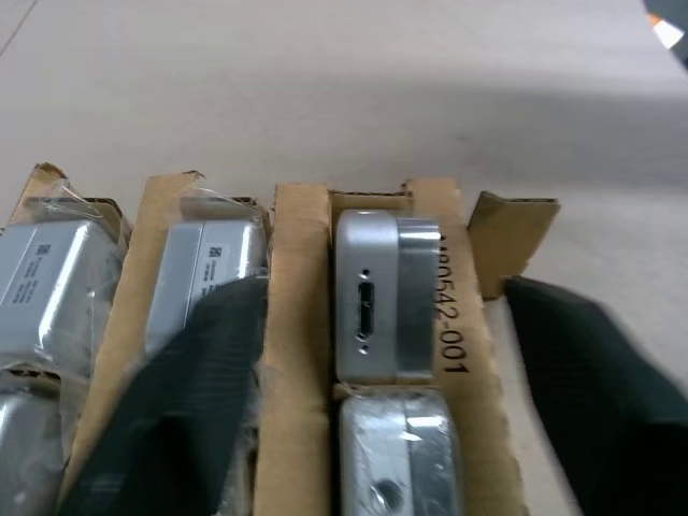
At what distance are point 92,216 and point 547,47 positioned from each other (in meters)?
0.281

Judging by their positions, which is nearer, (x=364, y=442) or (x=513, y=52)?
(x=364, y=442)

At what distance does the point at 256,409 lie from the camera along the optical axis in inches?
3.99

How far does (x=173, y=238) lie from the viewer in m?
0.115

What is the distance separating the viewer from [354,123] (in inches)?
8.73

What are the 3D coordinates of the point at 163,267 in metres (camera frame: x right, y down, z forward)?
(-0.048, 0.002, 0.111)

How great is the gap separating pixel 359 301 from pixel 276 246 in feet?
0.138

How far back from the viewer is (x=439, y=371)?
109mm

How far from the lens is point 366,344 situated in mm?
98

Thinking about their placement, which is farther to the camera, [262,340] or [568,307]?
[262,340]

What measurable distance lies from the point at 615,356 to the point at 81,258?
126mm

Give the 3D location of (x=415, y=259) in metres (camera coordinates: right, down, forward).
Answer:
(0.016, 0.000, 0.094)

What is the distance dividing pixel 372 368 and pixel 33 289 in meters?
0.087

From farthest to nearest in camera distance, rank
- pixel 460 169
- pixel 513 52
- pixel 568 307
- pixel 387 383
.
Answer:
1. pixel 513 52
2. pixel 460 169
3. pixel 387 383
4. pixel 568 307

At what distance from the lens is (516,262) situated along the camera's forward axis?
14.2 centimetres

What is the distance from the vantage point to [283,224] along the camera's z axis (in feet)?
0.432

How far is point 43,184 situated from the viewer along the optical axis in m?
0.128

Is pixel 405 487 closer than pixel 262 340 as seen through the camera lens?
Yes

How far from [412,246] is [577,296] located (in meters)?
0.034

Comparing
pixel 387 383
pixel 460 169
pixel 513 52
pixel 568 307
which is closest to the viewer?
pixel 568 307

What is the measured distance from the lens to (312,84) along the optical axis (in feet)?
0.788

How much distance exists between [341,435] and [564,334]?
0.052 meters

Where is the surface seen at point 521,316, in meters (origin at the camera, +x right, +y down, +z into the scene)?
(0.040, 0.013, 0.095)
